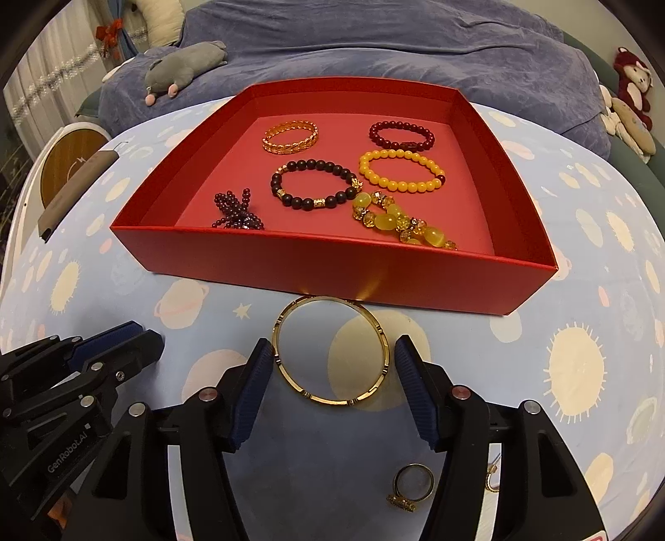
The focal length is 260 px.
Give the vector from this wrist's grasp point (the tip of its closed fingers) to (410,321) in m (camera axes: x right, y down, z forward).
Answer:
(0.039, -0.015, 0.002)

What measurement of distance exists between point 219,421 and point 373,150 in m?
0.229

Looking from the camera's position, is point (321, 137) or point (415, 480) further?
point (321, 137)

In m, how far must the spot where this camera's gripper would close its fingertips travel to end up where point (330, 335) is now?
0.009

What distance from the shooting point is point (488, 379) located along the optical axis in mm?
110

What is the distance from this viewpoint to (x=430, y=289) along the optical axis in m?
0.114

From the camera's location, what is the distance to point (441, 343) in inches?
4.86

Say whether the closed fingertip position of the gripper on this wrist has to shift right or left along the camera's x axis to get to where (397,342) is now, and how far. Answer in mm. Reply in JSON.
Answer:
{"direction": "right", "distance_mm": 29}

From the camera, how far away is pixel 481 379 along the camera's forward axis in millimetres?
111

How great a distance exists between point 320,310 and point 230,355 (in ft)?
0.177

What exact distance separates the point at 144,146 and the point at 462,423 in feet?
1.637

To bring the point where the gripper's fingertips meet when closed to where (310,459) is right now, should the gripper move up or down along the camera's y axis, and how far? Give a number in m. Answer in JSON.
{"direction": "down", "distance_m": 0.045}

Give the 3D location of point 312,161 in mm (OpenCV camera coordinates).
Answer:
(-17, -97, 194)

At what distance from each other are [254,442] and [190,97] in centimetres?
107.6

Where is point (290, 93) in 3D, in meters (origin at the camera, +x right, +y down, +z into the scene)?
(-0.050, -0.218, 0.240)

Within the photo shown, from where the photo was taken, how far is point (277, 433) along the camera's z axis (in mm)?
104

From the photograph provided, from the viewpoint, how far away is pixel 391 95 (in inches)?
8.91

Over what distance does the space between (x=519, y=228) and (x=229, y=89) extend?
3.135 feet

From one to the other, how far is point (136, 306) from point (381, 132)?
10.50 inches

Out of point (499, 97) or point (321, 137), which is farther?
point (499, 97)

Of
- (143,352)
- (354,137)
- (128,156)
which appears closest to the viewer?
(143,352)

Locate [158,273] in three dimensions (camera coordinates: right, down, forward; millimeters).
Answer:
(-127, -5, 156)

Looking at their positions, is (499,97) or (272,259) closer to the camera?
(272,259)

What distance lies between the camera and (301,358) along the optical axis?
0.123m

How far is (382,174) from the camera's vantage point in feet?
0.623

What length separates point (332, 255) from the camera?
104mm

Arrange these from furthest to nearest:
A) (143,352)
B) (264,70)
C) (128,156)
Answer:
(264,70) > (128,156) > (143,352)
